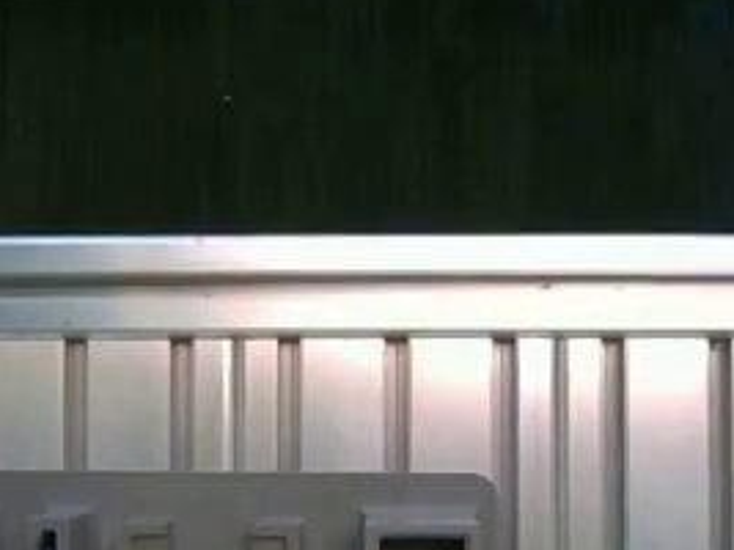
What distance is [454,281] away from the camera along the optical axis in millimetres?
404

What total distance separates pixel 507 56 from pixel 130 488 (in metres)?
0.94

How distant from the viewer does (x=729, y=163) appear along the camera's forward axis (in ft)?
4.03

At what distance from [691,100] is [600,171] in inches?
5.09

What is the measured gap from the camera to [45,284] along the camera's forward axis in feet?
1.33

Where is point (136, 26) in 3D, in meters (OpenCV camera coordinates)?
(-0.257, -0.275, 1.257)

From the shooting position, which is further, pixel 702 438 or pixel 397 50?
pixel 397 50

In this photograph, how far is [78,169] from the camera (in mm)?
1239

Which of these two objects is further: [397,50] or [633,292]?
[397,50]

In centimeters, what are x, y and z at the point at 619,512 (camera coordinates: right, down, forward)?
(9.3, 8.7, 39.3)

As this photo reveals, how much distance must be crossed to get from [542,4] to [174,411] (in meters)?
0.96

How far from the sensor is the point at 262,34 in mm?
1253

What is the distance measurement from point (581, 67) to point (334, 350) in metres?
0.91

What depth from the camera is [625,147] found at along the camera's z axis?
1231 millimetres

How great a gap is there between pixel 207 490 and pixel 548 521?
125mm

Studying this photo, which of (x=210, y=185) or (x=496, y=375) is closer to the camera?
(x=496, y=375)

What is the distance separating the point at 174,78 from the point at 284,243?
88.8 cm

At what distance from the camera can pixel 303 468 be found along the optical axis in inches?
15.52

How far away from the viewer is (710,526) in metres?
0.39

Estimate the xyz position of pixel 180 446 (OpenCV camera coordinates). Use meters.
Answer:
(-0.068, 0.063, 0.396)

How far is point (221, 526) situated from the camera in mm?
383
